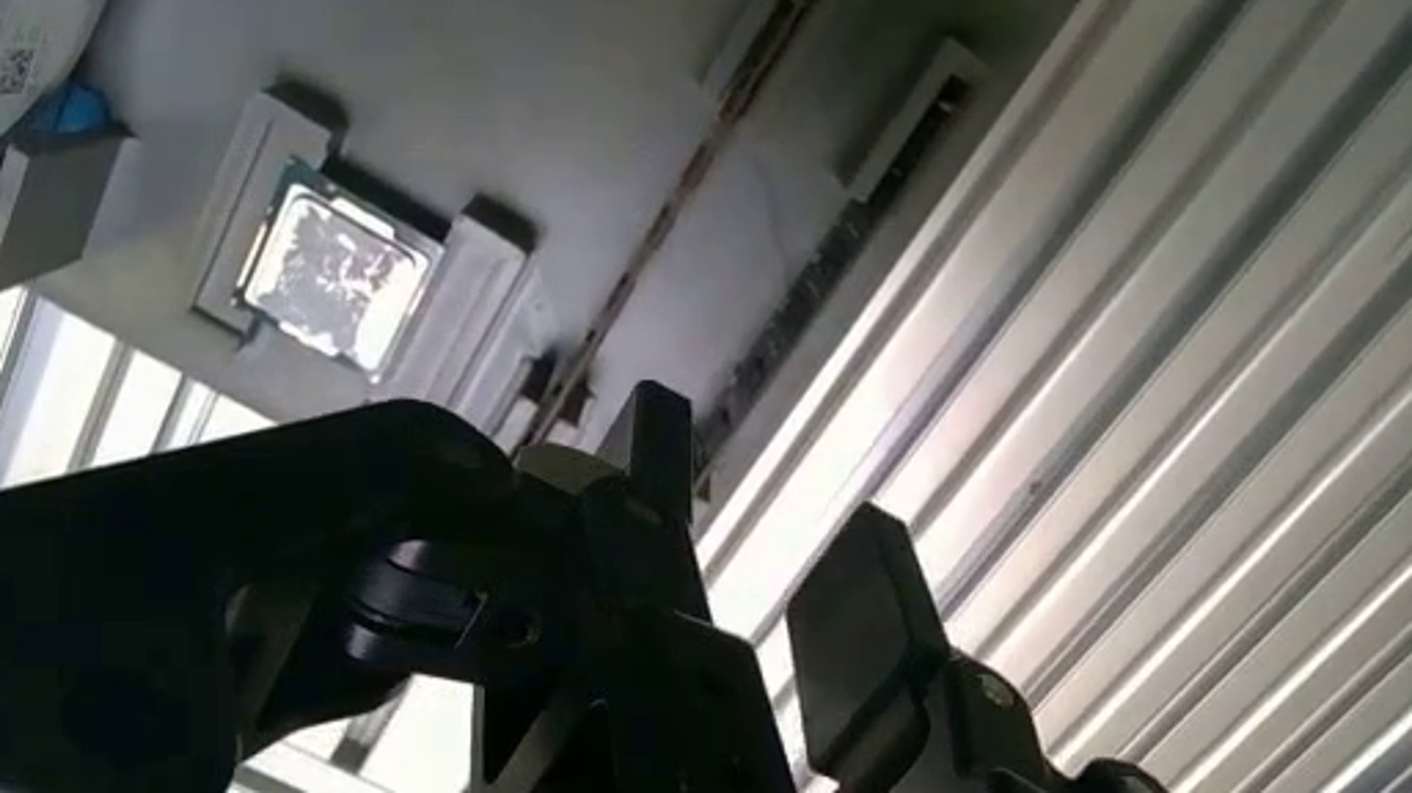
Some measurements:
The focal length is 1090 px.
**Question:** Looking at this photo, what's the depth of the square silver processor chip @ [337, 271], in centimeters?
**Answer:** about 23.8cm

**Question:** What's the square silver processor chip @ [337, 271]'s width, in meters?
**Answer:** about 0.036m

